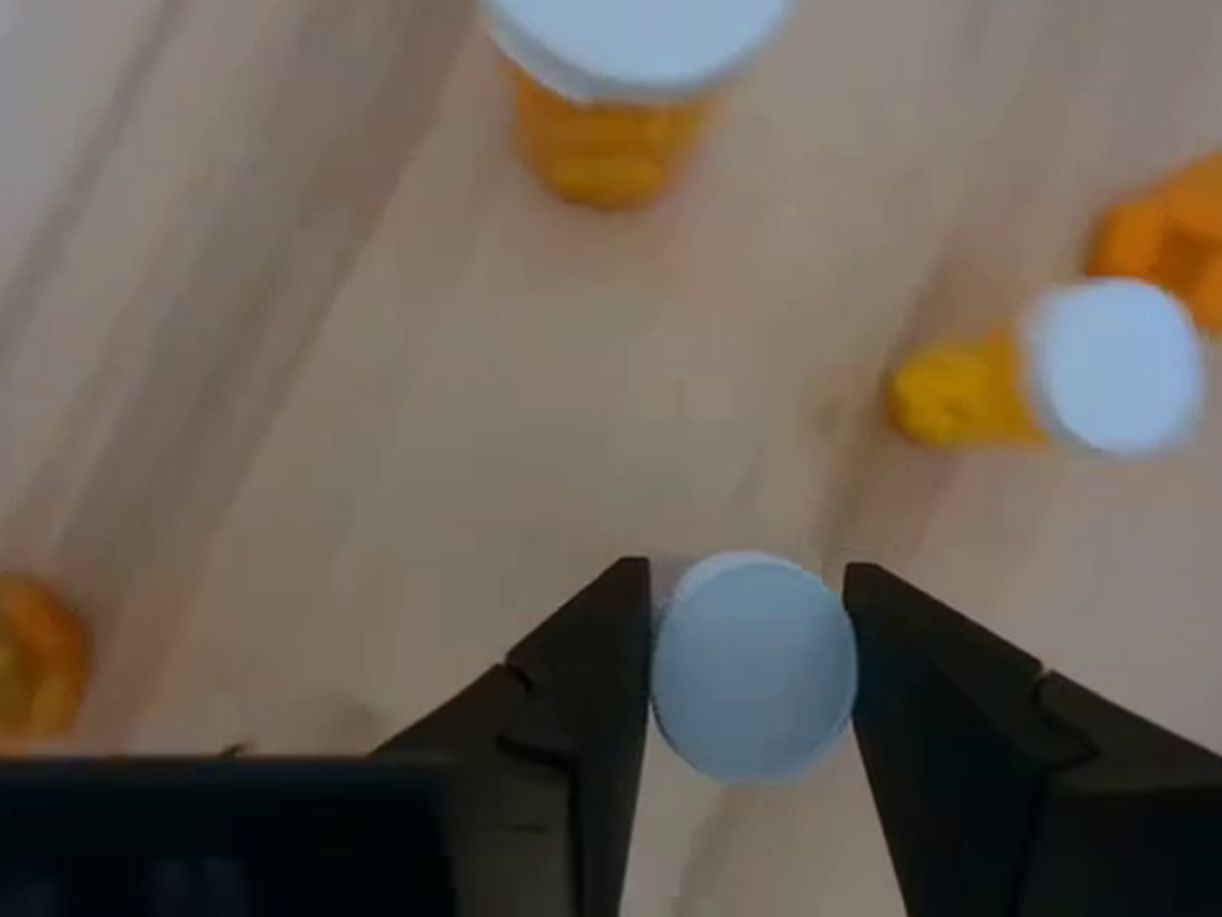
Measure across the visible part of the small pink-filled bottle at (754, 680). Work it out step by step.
Actual size ≈ 2.8 cm
Endpoints: (754, 551), (754, 780)
Size in pixels = 780 - 551 = 229 px
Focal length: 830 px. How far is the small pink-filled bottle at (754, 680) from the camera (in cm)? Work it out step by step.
Distance from the camera = focal length × actual size / size in pixels = 830 × 2.8 / 229 = 10.1 cm
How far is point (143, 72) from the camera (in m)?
0.156
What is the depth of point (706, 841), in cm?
17.7
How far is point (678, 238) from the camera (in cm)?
17.5
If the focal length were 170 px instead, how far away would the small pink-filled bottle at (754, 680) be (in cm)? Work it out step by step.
Distance from the camera = focal length × actual size / size in pixels = 170 × 2.8 / 229 = 2.1 cm
